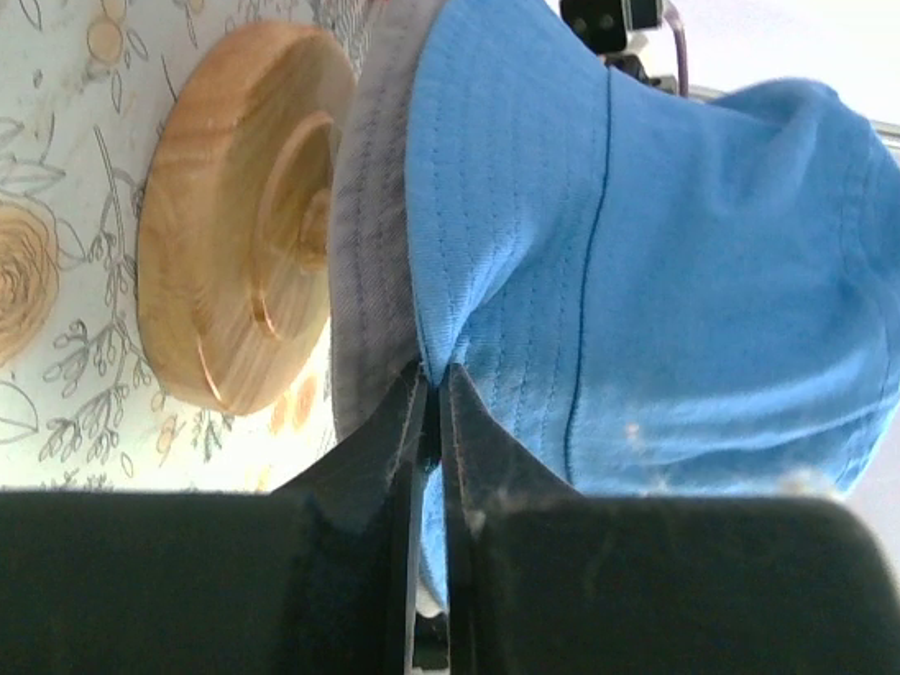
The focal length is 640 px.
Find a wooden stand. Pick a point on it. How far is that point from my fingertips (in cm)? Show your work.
Where the fingertips would meet: at (430, 369), depth ≈ 14.9 cm
Wooden stand: at (235, 206), depth ≈ 19.9 cm
Ahead = object depth - fingertip depth = 19.9 - 14.9 = 5.0 cm
Right of the fingertips ≈ -6.2 cm
Down from the fingertips ≈ -4.5 cm
Distance = √(ahead² + right² + down²) = √(5.0² + (-6.2)² + (-4.5)²) = 9.1 cm
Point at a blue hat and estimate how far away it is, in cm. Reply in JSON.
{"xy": [669, 284], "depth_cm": 17.5}
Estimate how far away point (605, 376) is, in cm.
16.4
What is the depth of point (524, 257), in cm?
15.5
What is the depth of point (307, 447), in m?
0.42
